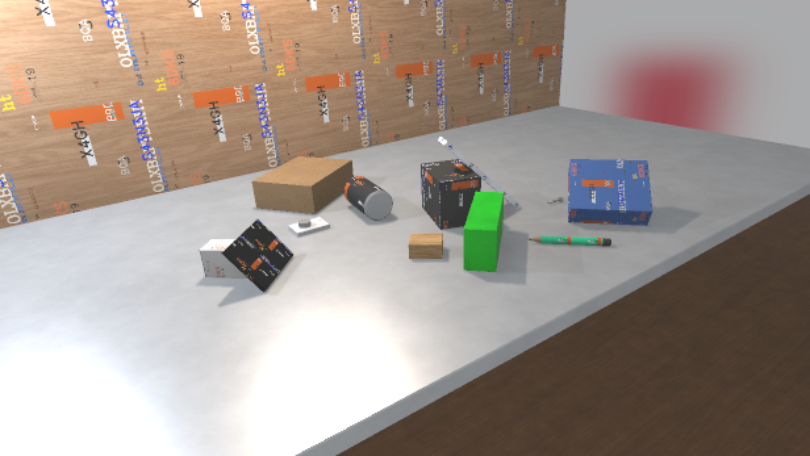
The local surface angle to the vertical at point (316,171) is 90°.
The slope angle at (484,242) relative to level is 90°.
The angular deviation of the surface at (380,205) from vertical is 0°.
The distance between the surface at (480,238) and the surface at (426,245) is 11 cm.
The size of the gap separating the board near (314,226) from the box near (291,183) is 4 cm.
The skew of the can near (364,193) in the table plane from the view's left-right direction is 63°.
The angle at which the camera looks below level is 24°.
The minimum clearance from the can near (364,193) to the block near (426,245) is 15 cm.
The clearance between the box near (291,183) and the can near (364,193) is 5 cm.
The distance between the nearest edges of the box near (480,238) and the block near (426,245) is 4 cm.
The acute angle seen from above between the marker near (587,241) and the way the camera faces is 77°.
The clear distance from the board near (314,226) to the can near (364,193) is 7 cm.
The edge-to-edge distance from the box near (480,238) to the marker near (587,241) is 5 cm.
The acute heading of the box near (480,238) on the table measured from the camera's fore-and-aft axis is 14°.
